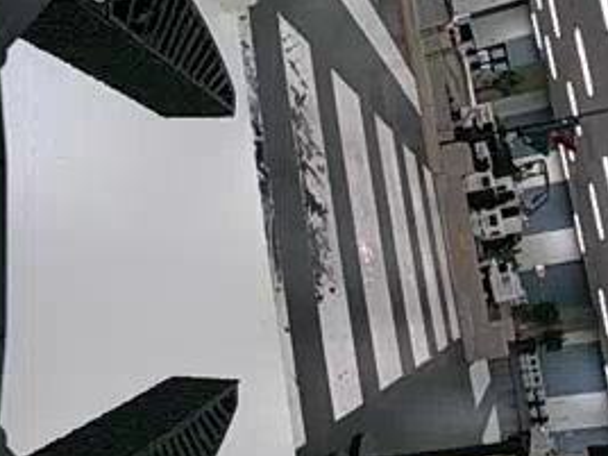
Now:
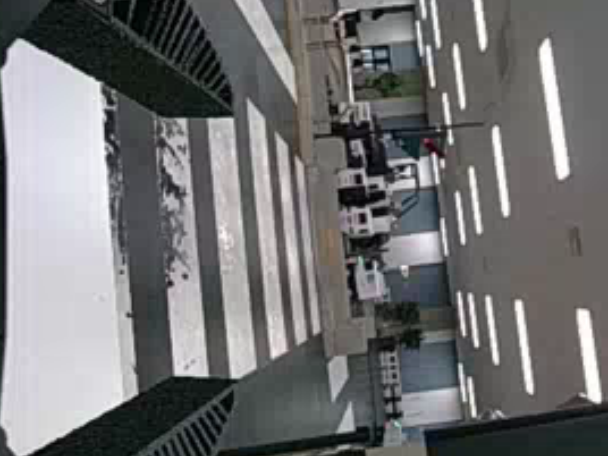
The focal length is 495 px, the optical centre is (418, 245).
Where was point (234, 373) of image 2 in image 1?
[383, 380]
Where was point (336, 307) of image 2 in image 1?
[474, 311]
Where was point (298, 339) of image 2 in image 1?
[439, 345]
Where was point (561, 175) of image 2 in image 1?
out of view
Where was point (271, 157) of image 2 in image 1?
[400, 169]
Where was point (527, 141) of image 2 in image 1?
out of view
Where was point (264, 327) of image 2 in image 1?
[406, 336]
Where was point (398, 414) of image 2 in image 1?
[543, 418]
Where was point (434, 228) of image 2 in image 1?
[568, 224]
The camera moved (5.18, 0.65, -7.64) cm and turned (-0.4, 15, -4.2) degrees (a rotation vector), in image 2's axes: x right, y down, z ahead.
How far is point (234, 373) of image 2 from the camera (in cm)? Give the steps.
In image 1: (383, 380)
Lens distortion: small
Without the rotation = (383, 380) rotated by (0.4, -15, 4.2) degrees = (237, 376)
Shift in x = 237 - 234 = 3 px, too small to triangulate
Depth by eye: about 319.2 cm
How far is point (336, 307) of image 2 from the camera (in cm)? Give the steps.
In image 1: (474, 311)
Lens distortion: small
Without the rotation = (474, 311) rotated by (0.4, -15, 4.2) degrees = (339, 307)
Shift in x = 339 - 336 = 3 px, too small to triangulate
Depth by eye: about 721.6 cm
